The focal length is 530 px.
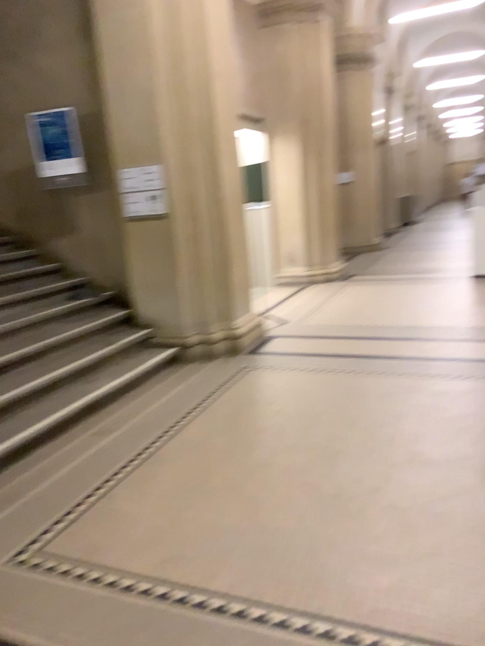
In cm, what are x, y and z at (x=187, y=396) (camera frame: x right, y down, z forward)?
(-44, 58, 414)

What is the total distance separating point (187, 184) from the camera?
16.0 ft

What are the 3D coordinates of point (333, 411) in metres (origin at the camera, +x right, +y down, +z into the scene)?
(0.61, 0.62, 3.64)

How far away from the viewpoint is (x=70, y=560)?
231cm

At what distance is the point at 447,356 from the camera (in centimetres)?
459

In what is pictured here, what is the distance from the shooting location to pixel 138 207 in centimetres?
489

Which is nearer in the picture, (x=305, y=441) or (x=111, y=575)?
(x=111, y=575)

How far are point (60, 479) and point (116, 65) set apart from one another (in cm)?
356

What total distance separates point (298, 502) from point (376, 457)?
0.62 m

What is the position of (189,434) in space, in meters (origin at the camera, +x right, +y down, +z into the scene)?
(-0.35, 0.74, 3.47)

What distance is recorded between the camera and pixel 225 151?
4.96 m

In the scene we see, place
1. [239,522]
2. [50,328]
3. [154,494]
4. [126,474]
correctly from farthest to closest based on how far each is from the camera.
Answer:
1. [50,328]
2. [126,474]
3. [154,494]
4. [239,522]

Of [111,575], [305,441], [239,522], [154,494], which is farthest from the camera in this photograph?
[305,441]

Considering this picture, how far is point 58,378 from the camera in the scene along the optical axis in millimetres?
4113

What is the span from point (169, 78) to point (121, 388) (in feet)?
8.85

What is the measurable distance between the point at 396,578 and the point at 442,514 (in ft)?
1.60

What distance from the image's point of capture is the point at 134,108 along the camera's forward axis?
4.66 m

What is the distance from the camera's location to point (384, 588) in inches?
78.3

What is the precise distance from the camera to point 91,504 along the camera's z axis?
2734mm

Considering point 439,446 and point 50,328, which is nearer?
point 439,446

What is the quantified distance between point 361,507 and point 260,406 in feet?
4.66

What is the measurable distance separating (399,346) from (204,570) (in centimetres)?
326

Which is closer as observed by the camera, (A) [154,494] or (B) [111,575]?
(B) [111,575]
